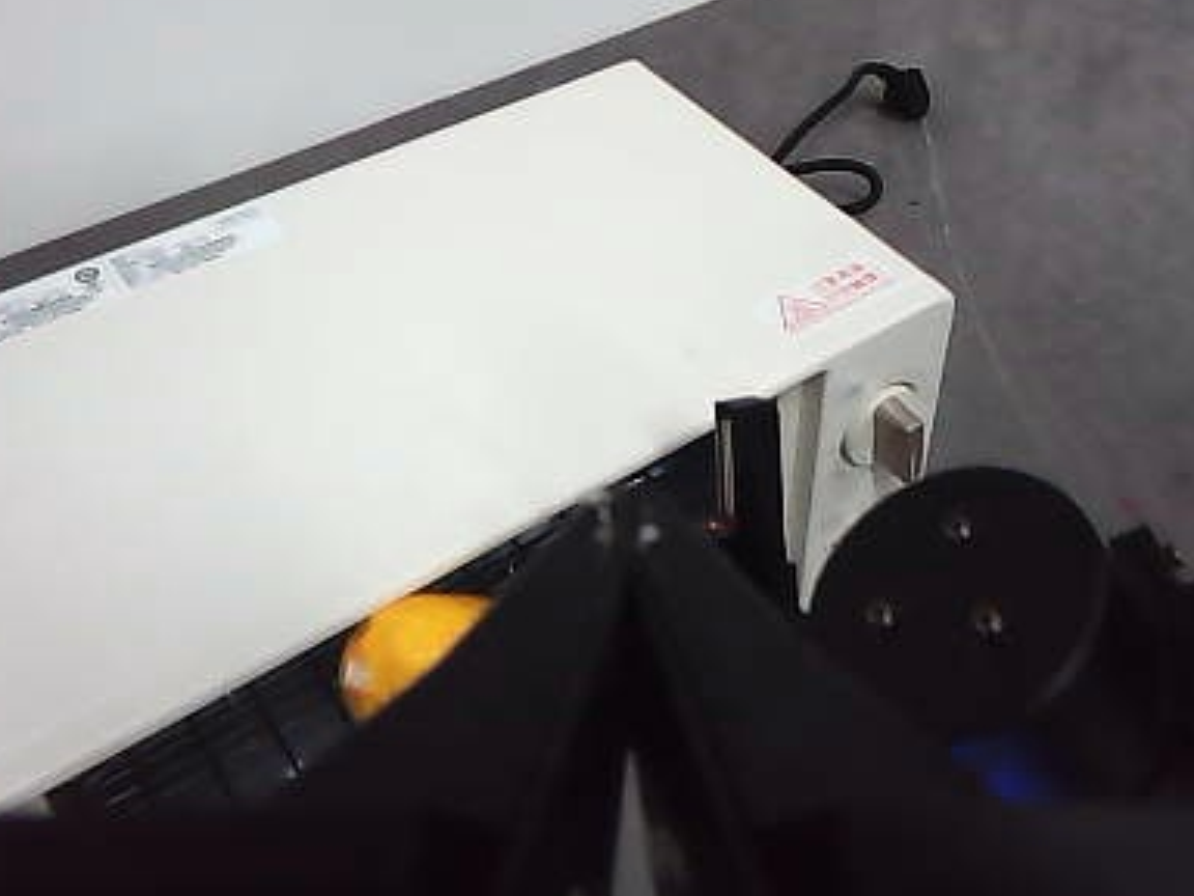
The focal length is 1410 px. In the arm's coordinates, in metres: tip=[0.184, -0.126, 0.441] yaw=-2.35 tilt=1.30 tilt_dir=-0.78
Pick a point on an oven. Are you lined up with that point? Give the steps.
Oven: pixel (356, 409)
Where the gripper would land if lowered vertically: below the picture
Offset right in the picture: about -0.093 m
Offset up in the picture: about 0.262 m
Picture right, in the arm's axes = (cos(yaw), sin(yaw)) = (cos(-2.35), sin(-2.35)) = (-0.703, -0.711)
Picture up, in the arm's axes = (-sin(yaw), cos(yaw)) = (0.711, -0.703)
Move = offset right * picture right + offset up * picture up = -0.093 * (-0.703, -0.711) + 0.262 * (0.711, -0.703) = (0.252, -0.118) m
New position = tip + move = (0.184, -0.126) + (0.252, -0.118) = (0.436, -0.244) m
Distance to move = sqrt(0.252^2 + (-0.118)^2) = 0.278 m
Lined up (within 0.02 m)? 0.278 >= 0.02, so no
